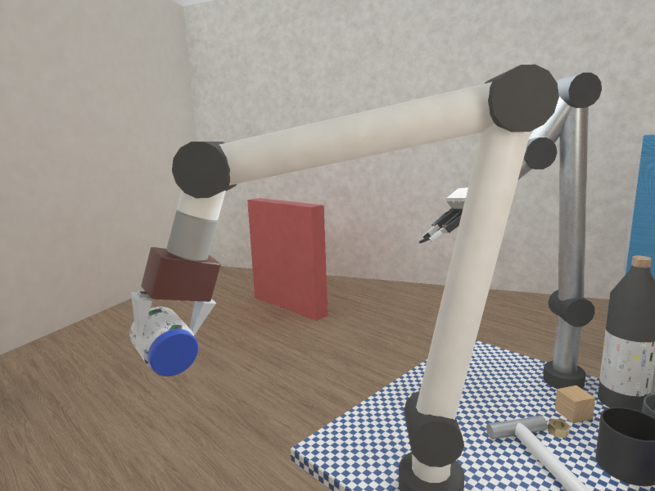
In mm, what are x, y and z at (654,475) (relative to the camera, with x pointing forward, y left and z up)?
(690, -516, -364)

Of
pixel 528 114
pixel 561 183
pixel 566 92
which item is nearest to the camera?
pixel 528 114

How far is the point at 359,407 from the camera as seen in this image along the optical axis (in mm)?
924

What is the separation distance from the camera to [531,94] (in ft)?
1.71

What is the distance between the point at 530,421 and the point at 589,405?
5.27 inches

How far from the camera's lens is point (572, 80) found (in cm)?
80.8

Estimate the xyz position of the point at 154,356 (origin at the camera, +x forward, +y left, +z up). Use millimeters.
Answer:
(619, 245, -157)

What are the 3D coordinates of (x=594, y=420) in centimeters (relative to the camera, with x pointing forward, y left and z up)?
(85.6, -52.4, -34.3)

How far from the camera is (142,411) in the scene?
6.863 ft

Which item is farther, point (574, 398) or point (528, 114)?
point (574, 398)

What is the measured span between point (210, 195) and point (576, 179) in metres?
0.70

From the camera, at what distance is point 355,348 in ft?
8.71

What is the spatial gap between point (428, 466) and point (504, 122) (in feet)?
1.62

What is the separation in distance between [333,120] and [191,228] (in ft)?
0.82

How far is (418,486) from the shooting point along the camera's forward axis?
0.66 m

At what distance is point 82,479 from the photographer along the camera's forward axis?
166.8 centimetres

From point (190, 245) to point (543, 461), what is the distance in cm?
67.4

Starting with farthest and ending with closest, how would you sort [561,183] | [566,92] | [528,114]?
[561,183], [566,92], [528,114]

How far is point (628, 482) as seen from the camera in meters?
0.70

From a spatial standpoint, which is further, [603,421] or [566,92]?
[566,92]

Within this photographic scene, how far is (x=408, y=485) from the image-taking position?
66.9 centimetres

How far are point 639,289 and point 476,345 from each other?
44.2 cm
